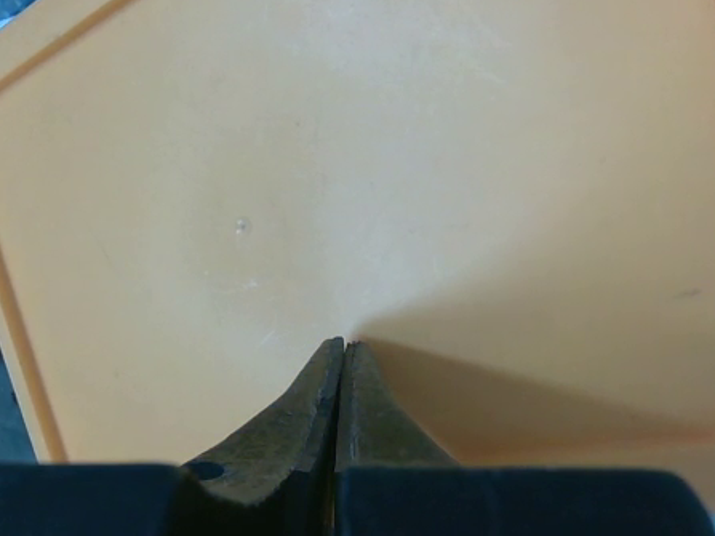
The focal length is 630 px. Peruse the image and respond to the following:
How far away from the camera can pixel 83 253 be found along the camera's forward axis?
190 mm

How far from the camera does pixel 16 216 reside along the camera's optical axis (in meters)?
0.20

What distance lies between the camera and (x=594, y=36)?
111 mm

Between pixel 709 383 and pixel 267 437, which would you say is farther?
pixel 709 383

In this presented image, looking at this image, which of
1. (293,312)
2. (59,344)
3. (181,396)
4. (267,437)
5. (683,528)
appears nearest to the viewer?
(683,528)

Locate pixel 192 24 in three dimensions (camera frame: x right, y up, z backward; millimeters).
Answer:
(-40, 59, -154)

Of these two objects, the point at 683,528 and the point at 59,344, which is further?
the point at 59,344

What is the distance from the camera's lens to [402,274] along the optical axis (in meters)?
0.14

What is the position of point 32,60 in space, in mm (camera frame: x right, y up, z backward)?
(-94, 60, -183)

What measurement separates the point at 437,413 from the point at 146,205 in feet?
0.32

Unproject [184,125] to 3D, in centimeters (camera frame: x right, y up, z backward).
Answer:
(-4.4, 3.6, -16.1)

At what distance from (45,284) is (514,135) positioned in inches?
6.13

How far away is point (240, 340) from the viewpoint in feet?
0.55

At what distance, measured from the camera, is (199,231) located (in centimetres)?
16.7

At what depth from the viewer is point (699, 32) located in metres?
0.10

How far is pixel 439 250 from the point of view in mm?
134

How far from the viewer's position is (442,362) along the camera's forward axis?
13.8cm

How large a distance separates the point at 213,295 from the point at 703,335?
116 millimetres

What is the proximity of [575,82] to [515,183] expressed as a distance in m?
0.02

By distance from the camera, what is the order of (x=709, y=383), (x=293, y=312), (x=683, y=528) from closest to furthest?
(x=683, y=528)
(x=709, y=383)
(x=293, y=312)

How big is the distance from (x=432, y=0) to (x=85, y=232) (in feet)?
0.40

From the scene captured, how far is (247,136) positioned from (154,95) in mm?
32

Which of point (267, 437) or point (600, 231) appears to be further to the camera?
point (600, 231)
